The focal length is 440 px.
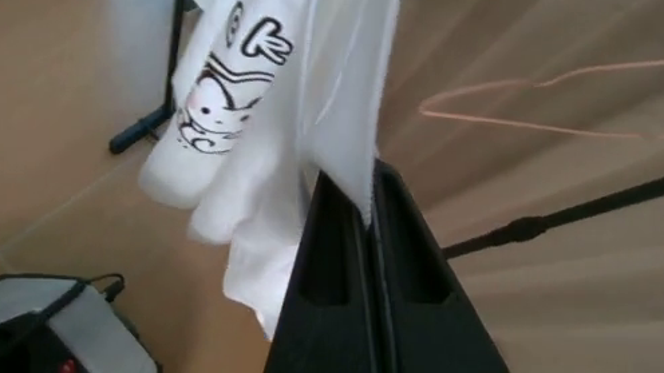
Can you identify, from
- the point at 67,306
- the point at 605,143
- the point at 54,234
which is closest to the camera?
the point at 605,143

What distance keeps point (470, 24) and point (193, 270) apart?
93.2cm

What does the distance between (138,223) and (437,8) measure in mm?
931

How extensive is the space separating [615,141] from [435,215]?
0.481 m

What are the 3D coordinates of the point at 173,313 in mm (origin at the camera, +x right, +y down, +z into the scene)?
(-425, 342, 1162)

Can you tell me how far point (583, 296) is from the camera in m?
0.956

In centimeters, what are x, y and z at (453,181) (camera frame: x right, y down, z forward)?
(27.7, -1.2, 100.1)

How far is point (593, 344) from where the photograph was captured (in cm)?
101.6

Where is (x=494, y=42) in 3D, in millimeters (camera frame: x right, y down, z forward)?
(265, -235, 712)

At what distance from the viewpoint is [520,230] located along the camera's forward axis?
62.4cm

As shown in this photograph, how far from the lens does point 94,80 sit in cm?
125.8

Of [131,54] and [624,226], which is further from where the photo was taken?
[131,54]

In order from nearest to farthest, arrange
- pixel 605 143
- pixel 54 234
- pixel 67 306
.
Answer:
pixel 605 143 < pixel 67 306 < pixel 54 234

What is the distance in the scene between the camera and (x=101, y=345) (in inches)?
34.65

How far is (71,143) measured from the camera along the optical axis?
118.7 cm

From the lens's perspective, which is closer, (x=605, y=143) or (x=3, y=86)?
(x=605, y=143)

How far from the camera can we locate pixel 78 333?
34.21 inches

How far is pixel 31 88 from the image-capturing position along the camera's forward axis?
1189 mm

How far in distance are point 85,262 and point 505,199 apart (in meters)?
1.034

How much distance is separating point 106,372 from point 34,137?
679mm

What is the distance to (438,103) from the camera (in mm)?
863

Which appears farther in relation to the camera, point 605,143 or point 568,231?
point 568,231

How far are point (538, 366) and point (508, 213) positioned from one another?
1.929 feet
